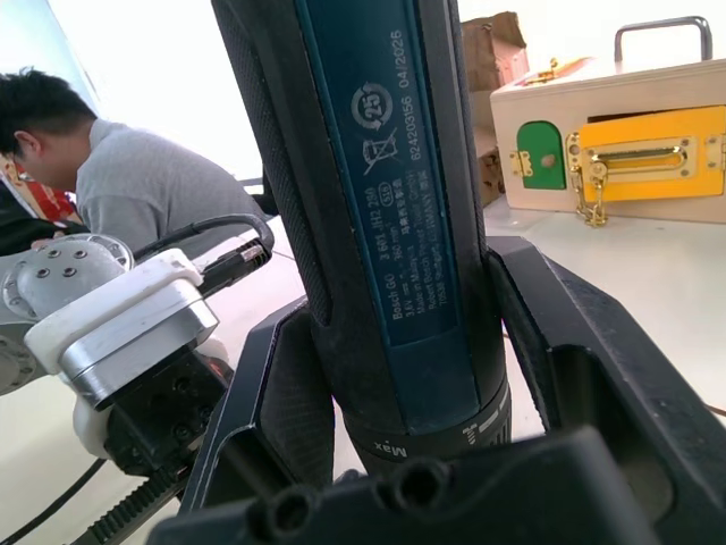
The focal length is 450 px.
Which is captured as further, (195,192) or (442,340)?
(195,192)

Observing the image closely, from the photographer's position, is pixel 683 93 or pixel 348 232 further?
pixel 683 93

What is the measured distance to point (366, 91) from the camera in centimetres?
5.9

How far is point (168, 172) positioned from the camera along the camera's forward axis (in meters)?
0.886

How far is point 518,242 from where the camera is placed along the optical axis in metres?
0.081

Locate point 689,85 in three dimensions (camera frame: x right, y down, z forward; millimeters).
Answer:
(242, -135, 330)

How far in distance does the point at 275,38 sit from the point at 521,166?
0.439 metres

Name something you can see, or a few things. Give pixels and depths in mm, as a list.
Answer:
- person (125,193): 839 mm

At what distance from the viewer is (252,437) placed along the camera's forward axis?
6.1 centimetres

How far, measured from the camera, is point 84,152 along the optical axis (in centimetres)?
90.5

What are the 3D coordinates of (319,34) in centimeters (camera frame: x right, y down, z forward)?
(-0.6, -2.9, 5.6)

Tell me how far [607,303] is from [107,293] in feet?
0.427

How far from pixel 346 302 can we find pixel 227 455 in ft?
0.090

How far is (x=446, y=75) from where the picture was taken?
6.2cm

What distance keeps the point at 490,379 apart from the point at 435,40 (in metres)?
0.057

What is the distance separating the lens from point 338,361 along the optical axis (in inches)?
3.04

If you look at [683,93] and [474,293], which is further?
[683,93]

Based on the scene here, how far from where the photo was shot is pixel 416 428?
7.8cm
